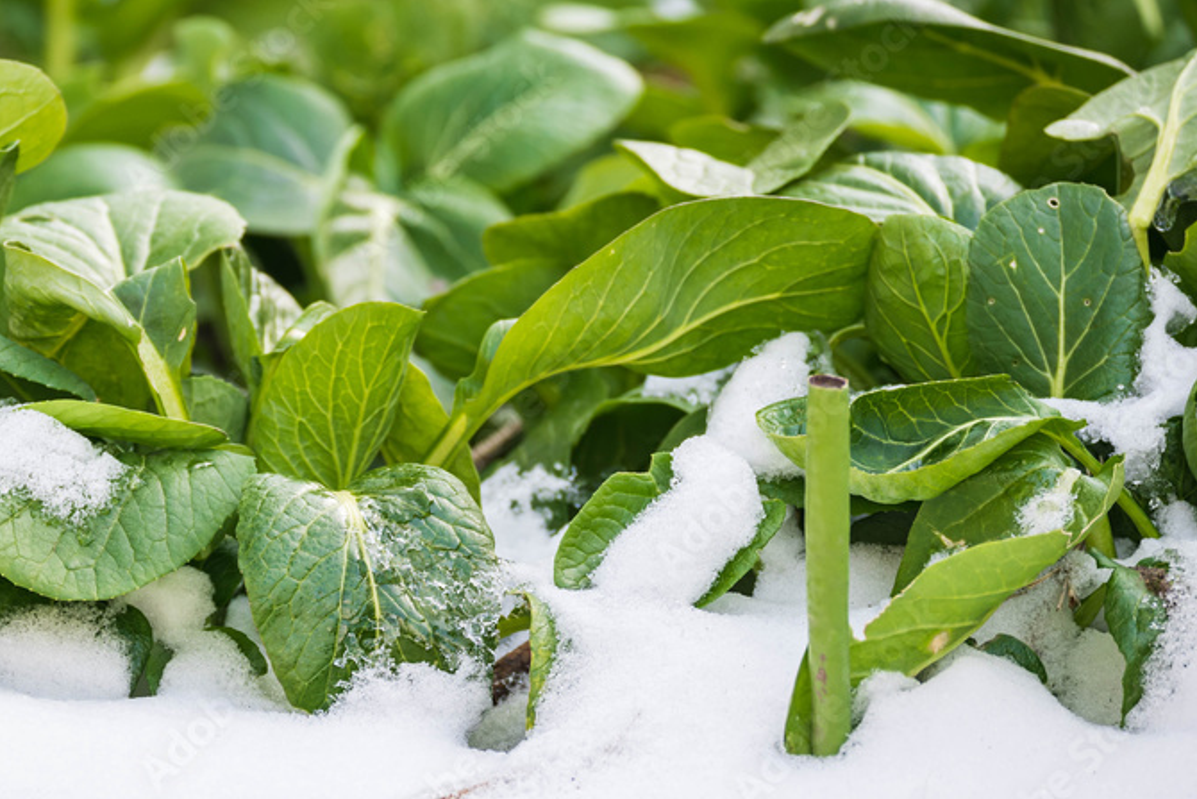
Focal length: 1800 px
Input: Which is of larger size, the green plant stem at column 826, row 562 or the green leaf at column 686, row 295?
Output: green leaf
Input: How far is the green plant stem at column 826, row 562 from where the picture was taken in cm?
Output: 45.1
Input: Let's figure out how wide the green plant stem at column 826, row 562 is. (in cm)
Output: 1.1
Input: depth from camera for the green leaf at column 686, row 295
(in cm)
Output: 56.6
